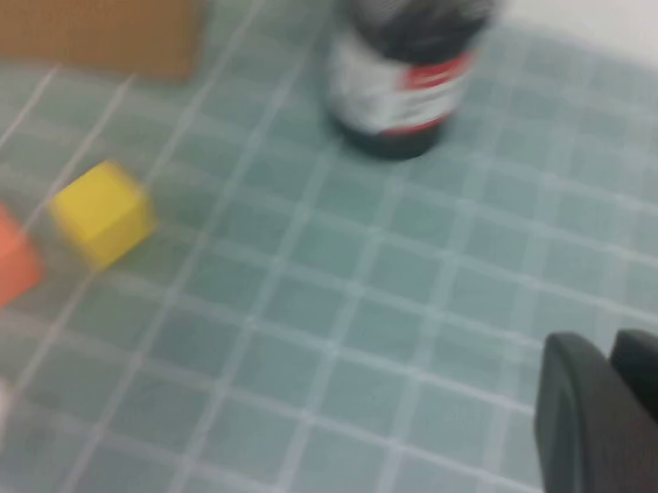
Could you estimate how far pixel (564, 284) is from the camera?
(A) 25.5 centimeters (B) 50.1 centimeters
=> B
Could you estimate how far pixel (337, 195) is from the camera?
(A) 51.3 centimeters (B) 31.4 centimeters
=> A
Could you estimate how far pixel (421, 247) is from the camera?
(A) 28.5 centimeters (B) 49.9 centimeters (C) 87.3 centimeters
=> B
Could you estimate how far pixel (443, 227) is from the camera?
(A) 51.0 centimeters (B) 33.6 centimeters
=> A
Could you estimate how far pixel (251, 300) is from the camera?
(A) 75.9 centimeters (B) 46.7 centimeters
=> B
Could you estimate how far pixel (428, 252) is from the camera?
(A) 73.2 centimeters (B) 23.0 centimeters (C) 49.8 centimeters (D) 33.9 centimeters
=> C
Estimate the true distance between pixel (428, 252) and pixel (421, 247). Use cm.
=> 0.6 centimeters.
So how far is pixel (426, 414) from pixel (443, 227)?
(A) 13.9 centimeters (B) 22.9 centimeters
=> A
